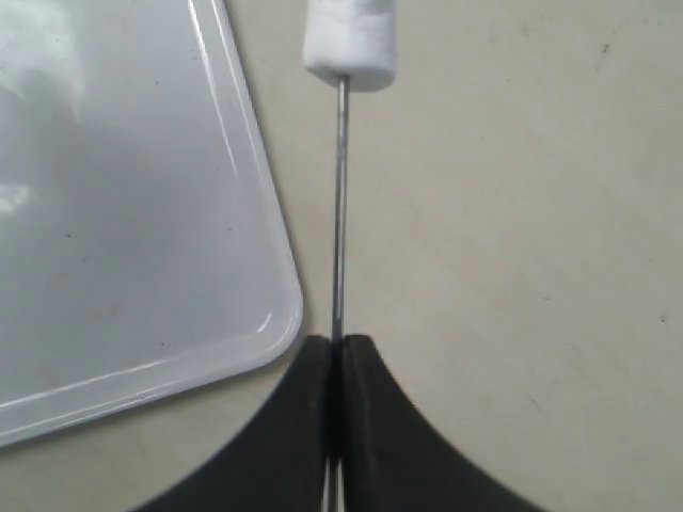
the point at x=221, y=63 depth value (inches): 11.4
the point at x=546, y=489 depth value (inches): 11.8
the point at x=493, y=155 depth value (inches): 13.0
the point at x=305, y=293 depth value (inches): 11.4
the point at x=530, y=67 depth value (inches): 13.6
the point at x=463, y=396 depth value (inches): 11.8
